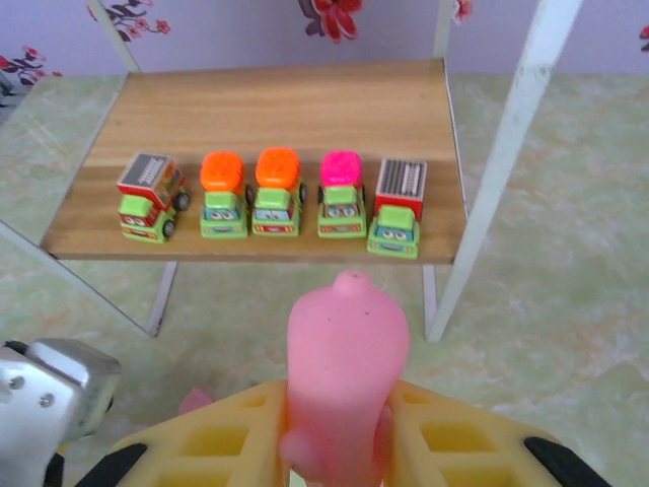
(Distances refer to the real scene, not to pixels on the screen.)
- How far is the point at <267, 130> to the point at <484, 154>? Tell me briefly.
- I'd say 29.9 cm.
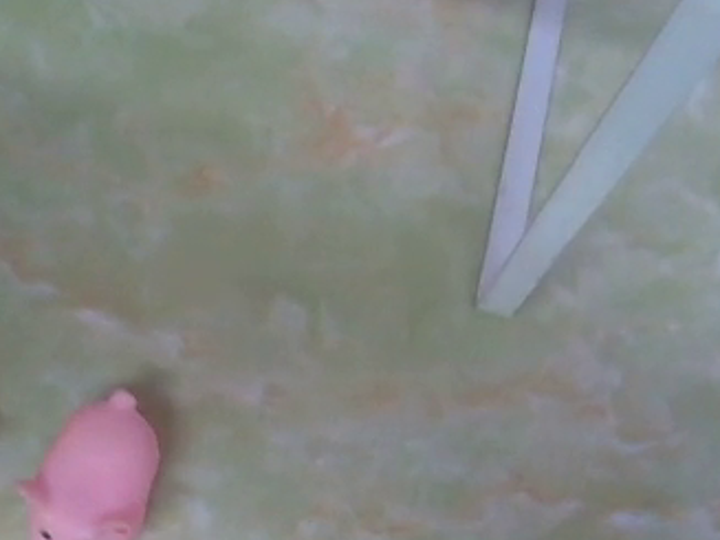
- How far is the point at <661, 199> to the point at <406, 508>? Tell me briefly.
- I'd say 14.6 cm.
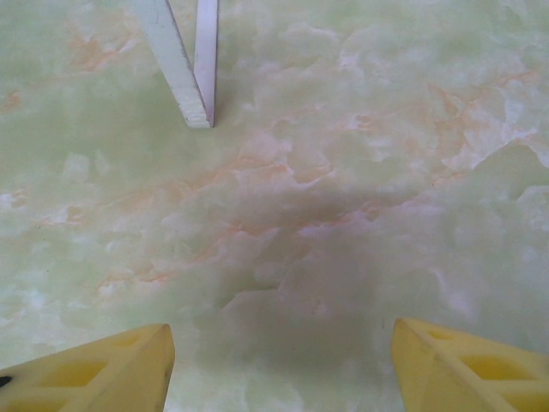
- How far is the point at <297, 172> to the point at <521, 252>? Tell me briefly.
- I'd say 11.7 cm.
